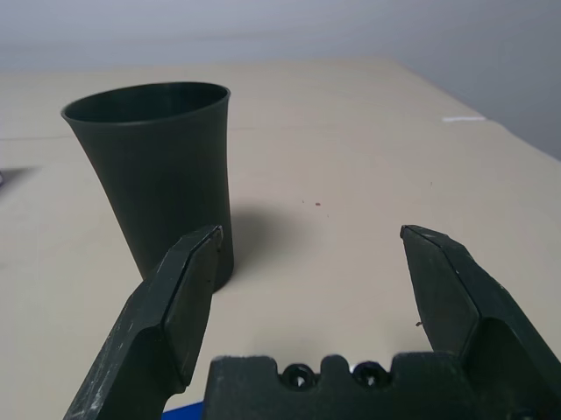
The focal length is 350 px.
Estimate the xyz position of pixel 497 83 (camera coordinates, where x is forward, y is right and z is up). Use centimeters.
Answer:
(103.6, 66.4, 38.2)

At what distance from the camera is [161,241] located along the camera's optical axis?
18.9cm

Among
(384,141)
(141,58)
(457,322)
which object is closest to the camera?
(457,322)

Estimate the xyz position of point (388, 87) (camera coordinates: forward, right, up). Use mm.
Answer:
(668, 216, 237)

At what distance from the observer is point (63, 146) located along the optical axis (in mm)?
461

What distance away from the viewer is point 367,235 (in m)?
0.264

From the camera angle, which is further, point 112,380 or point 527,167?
point 527,167

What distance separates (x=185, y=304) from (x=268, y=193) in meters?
0.240

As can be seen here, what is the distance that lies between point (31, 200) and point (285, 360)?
11.83 inches

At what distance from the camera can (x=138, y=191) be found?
0.555 ft

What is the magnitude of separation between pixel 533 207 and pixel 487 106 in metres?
0.976

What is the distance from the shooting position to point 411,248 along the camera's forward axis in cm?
11.3

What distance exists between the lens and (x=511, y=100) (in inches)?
42.77

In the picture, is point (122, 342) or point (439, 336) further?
point (439, 336)

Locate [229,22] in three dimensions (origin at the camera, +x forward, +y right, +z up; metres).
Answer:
(0.914, -0.128, 0.500)

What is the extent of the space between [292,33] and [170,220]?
89.5 centimetres

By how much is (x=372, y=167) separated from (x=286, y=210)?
0.124 m

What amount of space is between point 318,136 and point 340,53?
0.619 meters

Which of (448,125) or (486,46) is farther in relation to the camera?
(486,46)

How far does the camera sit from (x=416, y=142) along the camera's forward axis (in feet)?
1.390

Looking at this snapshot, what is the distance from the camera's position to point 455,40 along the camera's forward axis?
0.951 m

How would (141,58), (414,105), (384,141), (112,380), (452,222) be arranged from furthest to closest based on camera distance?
(141,58) → (414,105) → (384,141) → (452,222) → (112,380)

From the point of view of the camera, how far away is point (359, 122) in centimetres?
49.9
